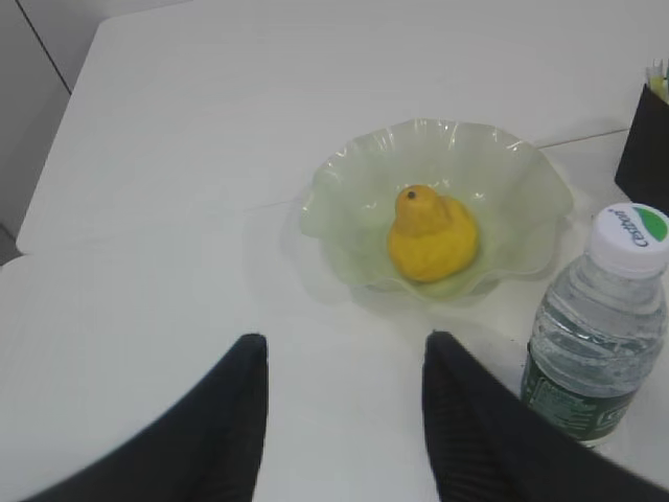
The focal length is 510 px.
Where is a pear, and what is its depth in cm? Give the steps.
Location: (433, 235)
Edges: (391, 227), (477, 247)
Apparent size = √((477 - 391)² + (247 - 227)²) = 88 px
True size ≈ 7.0 cm
Depth = focal length · true size / apparent size = 510 · 7.0 / 88 = 40.6 cm
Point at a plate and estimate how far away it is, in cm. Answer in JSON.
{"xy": [336, 204], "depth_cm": 47.7}
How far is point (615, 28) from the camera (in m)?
0.682
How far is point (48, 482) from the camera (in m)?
0.363
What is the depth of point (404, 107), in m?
0.625
